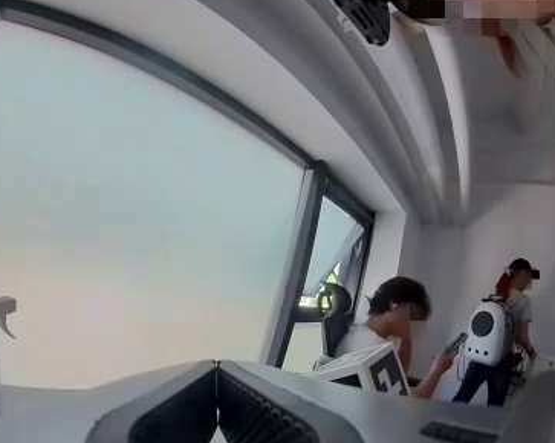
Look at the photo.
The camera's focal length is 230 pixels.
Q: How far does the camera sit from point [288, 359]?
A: about 123.4 centimeters
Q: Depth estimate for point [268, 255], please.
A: about 115.0 centimeters
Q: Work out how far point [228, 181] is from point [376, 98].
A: about 78.5 centimeters
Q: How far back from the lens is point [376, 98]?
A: about 102.9 centimeters
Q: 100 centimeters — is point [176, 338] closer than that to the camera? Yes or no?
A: yes
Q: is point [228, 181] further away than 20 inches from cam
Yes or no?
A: yes
